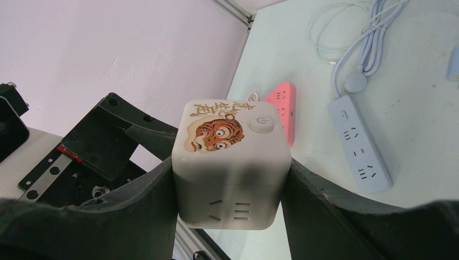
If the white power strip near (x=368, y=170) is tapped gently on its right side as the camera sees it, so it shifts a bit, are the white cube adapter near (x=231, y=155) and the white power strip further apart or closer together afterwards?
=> closer together
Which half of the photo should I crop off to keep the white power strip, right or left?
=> left
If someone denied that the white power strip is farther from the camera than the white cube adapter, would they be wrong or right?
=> wrong
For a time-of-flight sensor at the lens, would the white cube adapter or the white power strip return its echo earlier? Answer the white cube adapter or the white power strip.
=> the white cube adapter
